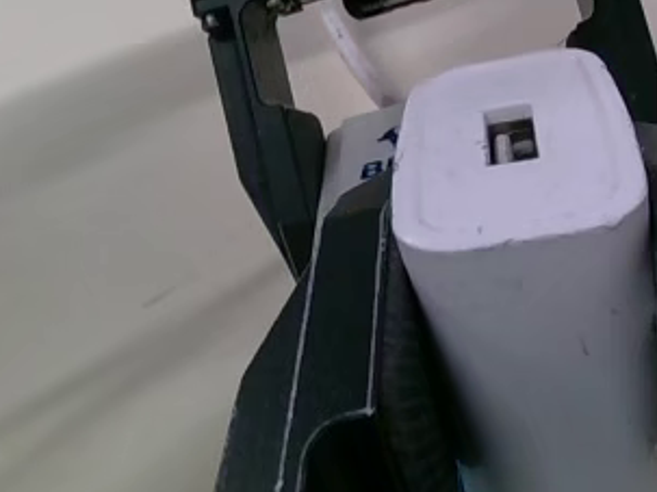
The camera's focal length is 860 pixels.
Input: How far is the white charger at pixel (527, 222) from me, looking through this camera?
Output: Approximately 6.9 centimeters.
Input: Camera distance of the point at (475, 488)?
Output: Approximately 8.6 centimeters.
Input: How much further away from here is the point at (146, 308) than the point at (512, 326)?
Output: Approximately 14.3 centimeters.
Input: If I'm looking through this camera, how far away is the point at (384, 204)?
Output: Approximately 8.5 centimeters.
Input: Okay, the point at (87, 406) versus the point at (523, 408): which one's closer to the camera?
Output: The point at (523, 408).
Input: Are the camera and the point at (456, 111) separated by more than 20 centimeters? Reply YES or NO.
Output: NO.
